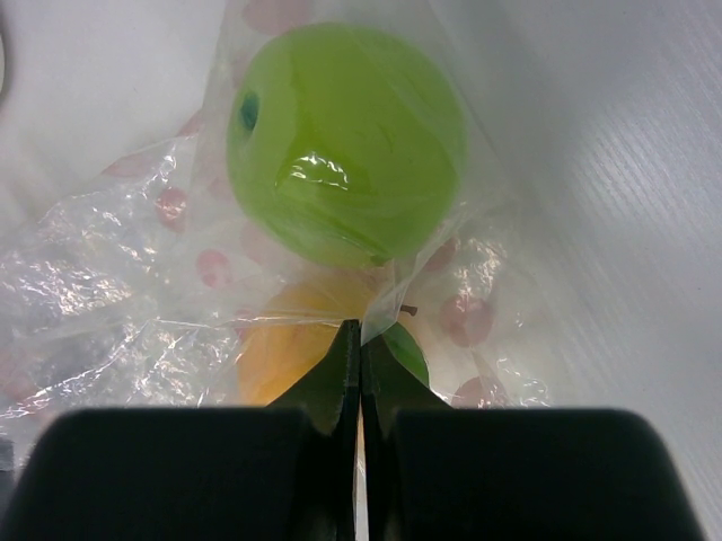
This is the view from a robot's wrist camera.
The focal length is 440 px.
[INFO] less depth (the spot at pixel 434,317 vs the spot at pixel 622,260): the spot at pixel 622,260
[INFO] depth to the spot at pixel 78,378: 35 centimeters
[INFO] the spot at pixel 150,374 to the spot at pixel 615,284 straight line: 30 centimeters
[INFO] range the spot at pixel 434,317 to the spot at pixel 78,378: 30 centimeters
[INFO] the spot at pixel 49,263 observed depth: 32 centimeters
